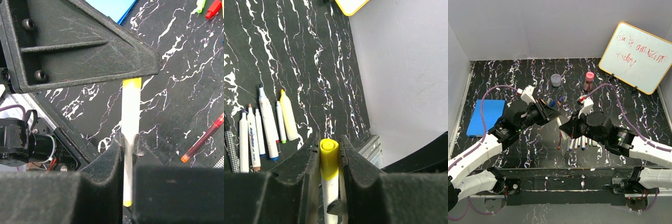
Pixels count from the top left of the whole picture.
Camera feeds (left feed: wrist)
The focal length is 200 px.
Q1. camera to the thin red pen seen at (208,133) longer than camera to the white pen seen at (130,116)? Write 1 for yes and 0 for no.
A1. 1

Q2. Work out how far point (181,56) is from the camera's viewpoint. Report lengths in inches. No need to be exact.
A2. 14 in

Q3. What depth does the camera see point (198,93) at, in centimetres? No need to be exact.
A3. 33 cm

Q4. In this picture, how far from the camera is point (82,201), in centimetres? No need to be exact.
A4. 4 cm

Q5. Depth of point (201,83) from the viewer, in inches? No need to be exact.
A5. 13 in

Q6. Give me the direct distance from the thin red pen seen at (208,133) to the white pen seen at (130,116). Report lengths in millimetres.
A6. 212 mm

